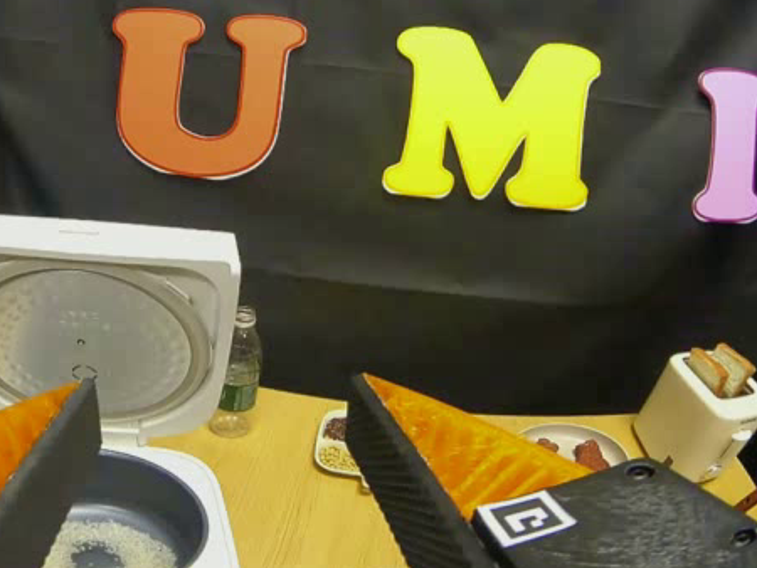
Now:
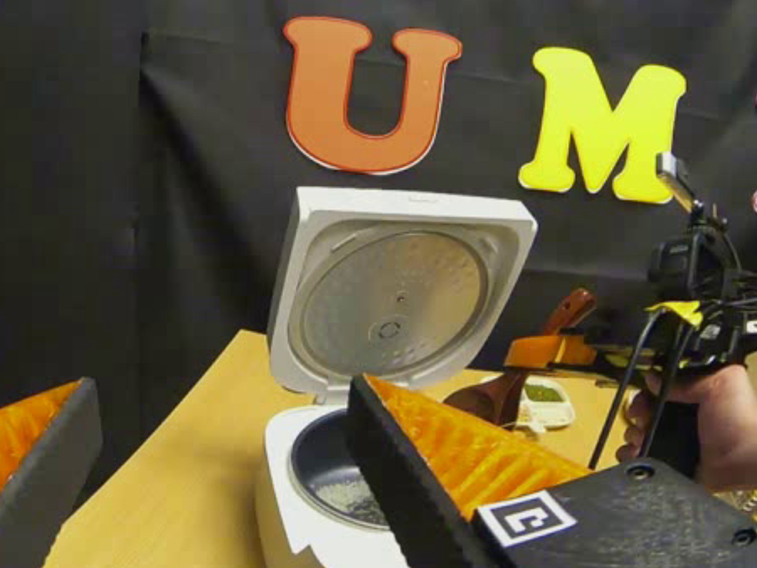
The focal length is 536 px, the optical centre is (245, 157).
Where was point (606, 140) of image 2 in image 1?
[494, 135]
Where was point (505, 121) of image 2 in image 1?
[364, 116]
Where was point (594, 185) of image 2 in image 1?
[481, 190]
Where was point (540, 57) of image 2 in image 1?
[407, 40]
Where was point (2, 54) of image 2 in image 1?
out of view
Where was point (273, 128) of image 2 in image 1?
[104, 131]
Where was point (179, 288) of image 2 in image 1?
hidden
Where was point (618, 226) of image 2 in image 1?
[515, 237]
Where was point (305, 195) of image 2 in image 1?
out of view
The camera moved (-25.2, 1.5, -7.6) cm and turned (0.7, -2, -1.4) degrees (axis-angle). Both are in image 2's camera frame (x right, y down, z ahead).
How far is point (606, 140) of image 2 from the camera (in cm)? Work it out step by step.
Same point in image 1: (494, 135)
Lens distortion: too large to triangulate
Depth ~ 81.5 cm
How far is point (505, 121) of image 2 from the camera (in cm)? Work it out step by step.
Same point in image 1: (364, 116)
Lens distortion: too large to triangulate
Depth ~ 86.8 cm
